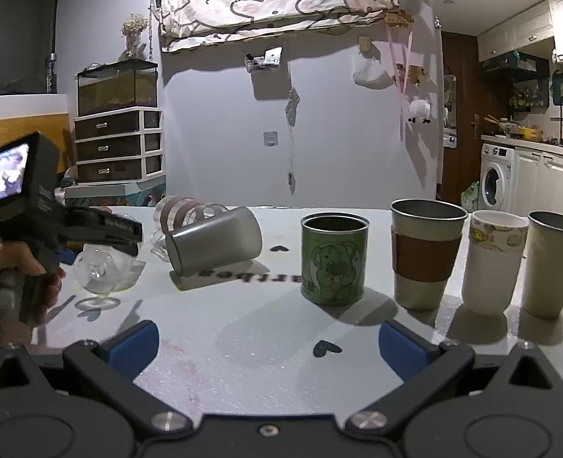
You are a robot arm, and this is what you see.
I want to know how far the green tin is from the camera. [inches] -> 13.2
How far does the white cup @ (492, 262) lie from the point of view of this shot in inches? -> 11.0
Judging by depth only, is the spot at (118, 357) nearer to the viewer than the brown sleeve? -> Yes
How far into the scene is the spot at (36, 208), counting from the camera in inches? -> 7.6
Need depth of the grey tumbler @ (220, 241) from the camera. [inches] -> 16.6
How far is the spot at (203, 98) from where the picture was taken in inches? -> 50.8
